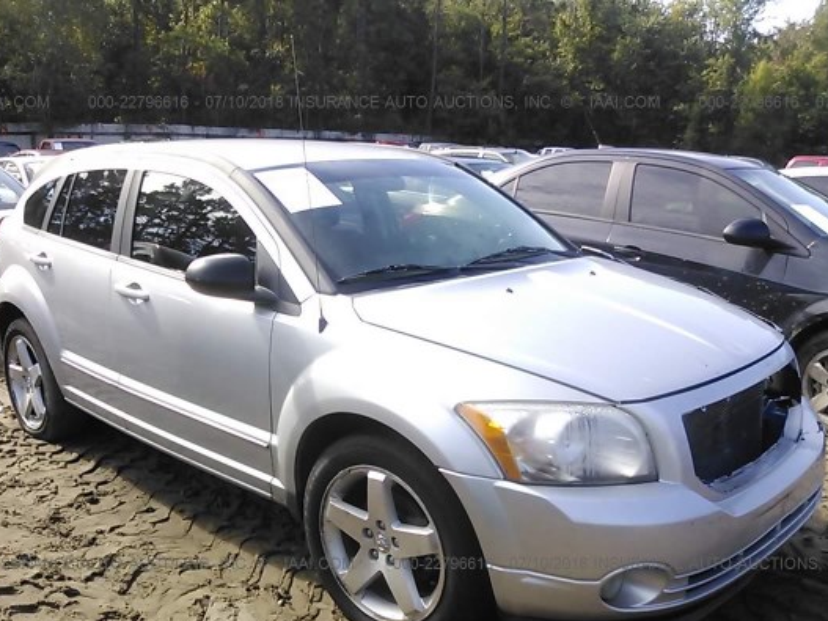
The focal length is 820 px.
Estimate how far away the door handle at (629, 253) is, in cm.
572.7
